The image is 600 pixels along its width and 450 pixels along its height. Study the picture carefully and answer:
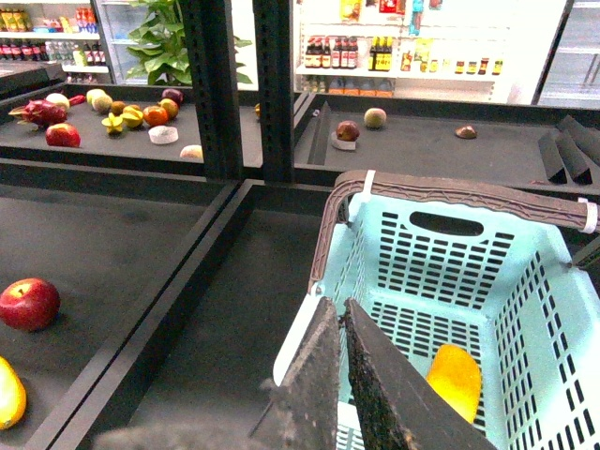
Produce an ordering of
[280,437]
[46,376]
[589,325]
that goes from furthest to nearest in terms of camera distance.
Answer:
[46,376]
[589,325]
[280,437]

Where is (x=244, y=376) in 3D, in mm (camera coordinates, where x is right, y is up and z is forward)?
(-79, -208, 532)

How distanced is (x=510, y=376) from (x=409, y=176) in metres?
0.306

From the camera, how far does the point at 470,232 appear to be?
568 mm

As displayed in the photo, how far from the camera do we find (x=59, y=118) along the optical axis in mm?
1426

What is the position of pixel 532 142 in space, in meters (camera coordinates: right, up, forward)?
(0.803, 0.301, 1.276)

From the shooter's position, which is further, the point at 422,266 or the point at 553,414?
the point at 422,266

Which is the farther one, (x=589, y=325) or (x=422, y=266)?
(x=422, y=266)

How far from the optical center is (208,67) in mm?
778

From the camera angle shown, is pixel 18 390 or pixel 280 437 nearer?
pixel 280 437

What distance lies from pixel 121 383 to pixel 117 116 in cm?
132.6

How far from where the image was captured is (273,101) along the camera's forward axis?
0.811m

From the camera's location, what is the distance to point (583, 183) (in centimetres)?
102.0

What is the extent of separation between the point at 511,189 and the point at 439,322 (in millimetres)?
313

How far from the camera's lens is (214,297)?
665mm

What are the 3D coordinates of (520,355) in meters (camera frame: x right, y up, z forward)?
(0.278, -0.158, 0.465)

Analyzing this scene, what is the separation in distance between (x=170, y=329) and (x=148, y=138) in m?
0.985

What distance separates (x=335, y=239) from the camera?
45.4 centimetres

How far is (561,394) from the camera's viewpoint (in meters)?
0.364

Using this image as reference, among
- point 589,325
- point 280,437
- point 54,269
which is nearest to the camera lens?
point 280,437

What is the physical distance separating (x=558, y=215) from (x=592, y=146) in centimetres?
108.9

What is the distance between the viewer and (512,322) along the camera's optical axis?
0.516 meters

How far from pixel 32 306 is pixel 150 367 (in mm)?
224
